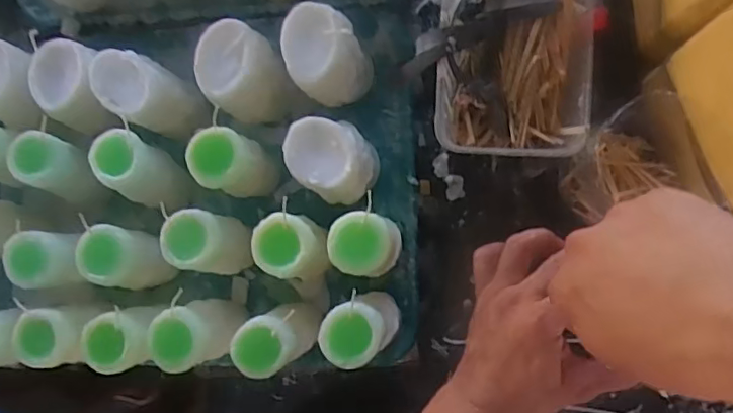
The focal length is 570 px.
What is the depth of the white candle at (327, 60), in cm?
53.1
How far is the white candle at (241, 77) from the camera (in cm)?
53.5
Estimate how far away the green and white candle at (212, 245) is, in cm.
53.5
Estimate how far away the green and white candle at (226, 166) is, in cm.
53.0
